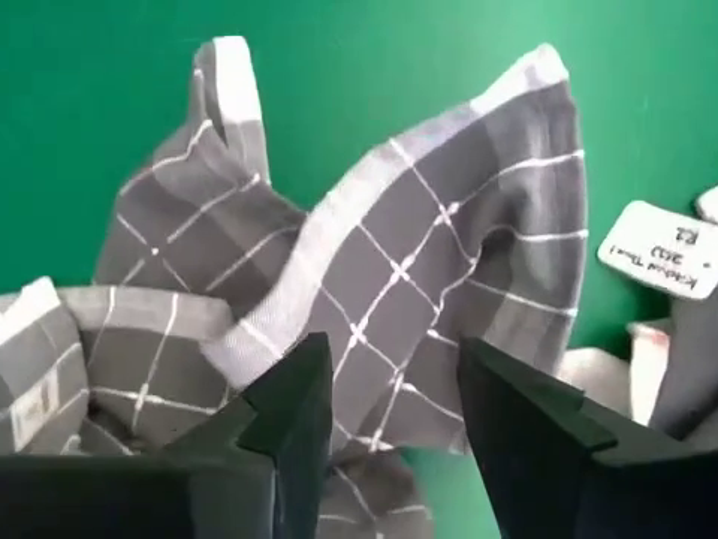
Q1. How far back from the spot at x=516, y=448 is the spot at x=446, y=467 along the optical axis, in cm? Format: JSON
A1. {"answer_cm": 15.8}

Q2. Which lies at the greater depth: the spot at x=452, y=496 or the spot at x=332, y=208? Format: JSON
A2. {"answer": "spot at x=452, y=496"}

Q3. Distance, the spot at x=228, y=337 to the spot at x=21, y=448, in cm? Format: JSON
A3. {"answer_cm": 11.9}

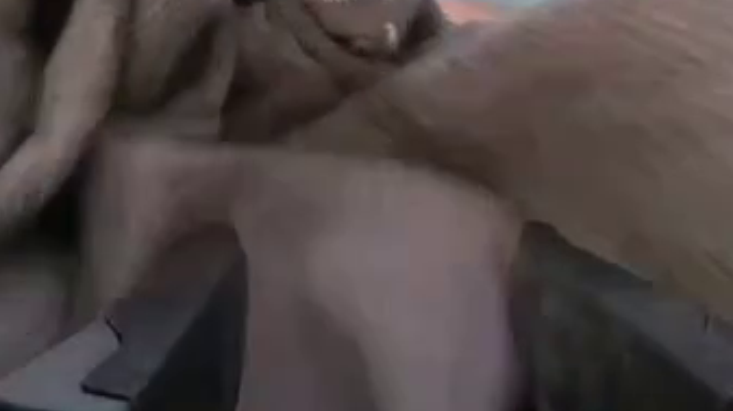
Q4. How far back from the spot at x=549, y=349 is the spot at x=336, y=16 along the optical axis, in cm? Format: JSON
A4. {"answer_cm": 4.2}

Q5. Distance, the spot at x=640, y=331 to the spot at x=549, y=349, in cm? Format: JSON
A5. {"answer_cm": 2.2}

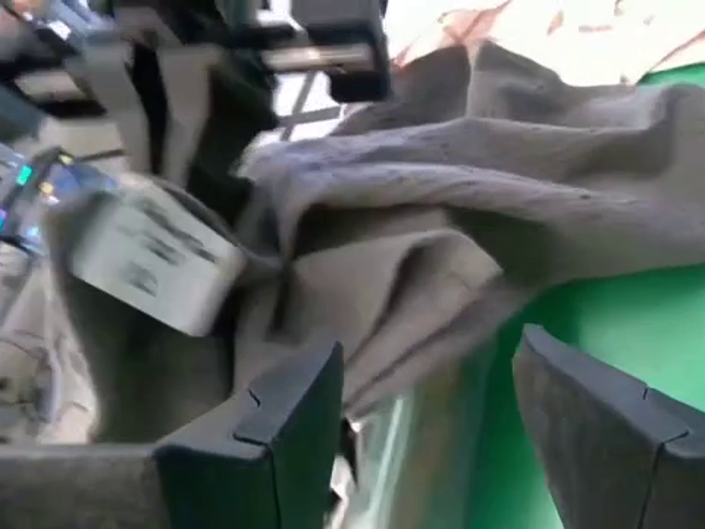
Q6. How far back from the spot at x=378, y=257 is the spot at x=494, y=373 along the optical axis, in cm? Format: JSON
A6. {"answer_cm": 10.9}

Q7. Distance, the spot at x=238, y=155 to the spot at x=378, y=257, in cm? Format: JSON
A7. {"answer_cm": 7.8}

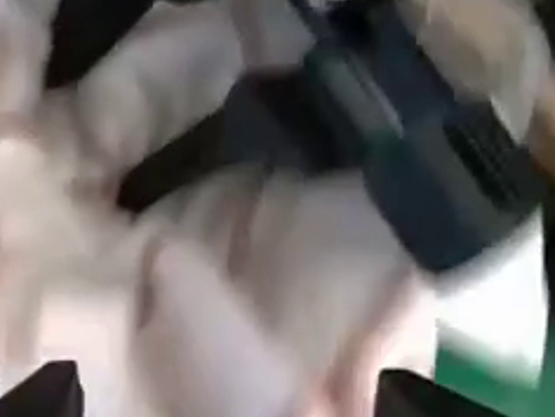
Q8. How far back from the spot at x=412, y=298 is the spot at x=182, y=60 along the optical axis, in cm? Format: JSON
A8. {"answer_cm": 3.9}

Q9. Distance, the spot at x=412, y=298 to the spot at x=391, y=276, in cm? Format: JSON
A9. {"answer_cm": 0.7}

